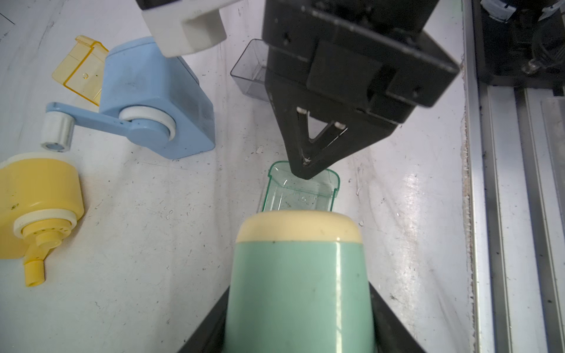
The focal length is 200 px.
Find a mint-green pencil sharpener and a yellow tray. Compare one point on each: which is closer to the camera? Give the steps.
Mint-green pencil sharpener: pixel (302, 290), depth ≈ 6.4 cm
Yellow tray: pixel (80, 66), depth ≈ 21.6 cm
Depths: 6.4 < 21.6
Closer to the camera: mint-green pencil sharpener
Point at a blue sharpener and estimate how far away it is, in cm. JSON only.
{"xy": [153, 100], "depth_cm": 13.4}
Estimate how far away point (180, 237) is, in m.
0.176
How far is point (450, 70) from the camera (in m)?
0.062
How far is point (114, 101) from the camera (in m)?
0.133
